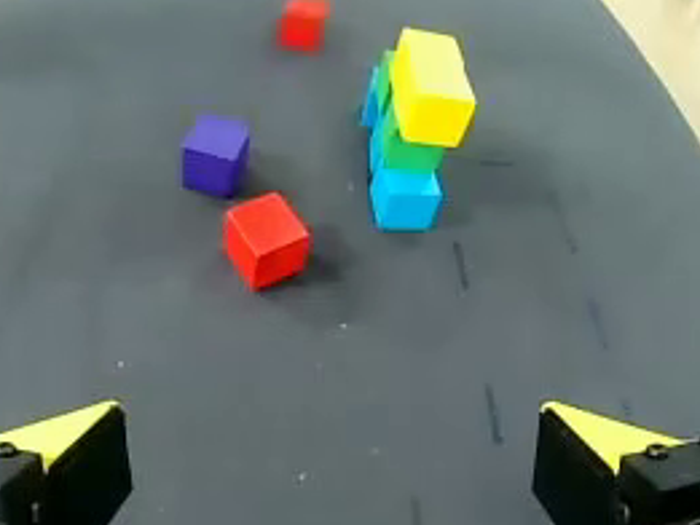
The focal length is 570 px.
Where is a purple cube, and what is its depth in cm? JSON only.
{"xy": [213, 154], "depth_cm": 28.8}
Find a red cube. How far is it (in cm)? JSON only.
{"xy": [266, 239], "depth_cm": 26.1}
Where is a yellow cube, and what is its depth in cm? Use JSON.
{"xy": [427, 73], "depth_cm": 27.2}
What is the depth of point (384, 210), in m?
0.310
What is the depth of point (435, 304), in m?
0.293
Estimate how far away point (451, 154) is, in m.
0.377
